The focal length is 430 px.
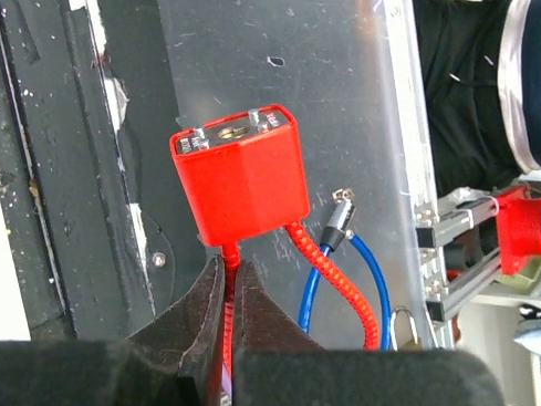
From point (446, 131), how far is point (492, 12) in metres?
0.239

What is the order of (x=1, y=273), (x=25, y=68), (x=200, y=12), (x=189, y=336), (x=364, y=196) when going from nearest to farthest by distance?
(x=189, y=336)
(x=1, y=273)
(x=25, y=68)
(x=200, y=12)
(x=364, y=196)

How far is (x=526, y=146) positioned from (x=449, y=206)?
18.5 cm

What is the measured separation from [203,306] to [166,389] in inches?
2.21

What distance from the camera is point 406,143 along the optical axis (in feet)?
2.128

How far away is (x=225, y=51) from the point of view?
0.411 metres

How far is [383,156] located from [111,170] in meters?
0.392

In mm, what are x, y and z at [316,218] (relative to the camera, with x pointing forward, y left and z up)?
(494, -52, -18)

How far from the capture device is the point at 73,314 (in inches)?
11.86

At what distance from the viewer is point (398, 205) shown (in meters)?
0.625

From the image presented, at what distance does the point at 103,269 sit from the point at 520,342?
1788mm

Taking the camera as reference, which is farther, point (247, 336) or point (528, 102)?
point (528, 102)

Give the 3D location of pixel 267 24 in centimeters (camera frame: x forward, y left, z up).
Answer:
(45.3, 0.4, 18.4)

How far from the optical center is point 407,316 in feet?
2.037

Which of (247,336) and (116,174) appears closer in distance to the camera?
(247,336)

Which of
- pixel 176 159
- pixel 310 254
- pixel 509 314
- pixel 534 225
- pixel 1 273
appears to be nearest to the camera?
pixel 176 159

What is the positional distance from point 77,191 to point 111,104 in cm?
7.2

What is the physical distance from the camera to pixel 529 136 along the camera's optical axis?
34.45 inches

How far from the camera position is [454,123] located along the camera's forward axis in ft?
2.987

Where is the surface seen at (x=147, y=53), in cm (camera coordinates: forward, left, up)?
(35.1, 10.0, 12.1)

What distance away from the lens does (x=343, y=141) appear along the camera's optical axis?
0.538m

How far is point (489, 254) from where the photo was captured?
821 mm

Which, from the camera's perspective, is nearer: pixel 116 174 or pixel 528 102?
pixel 116 174
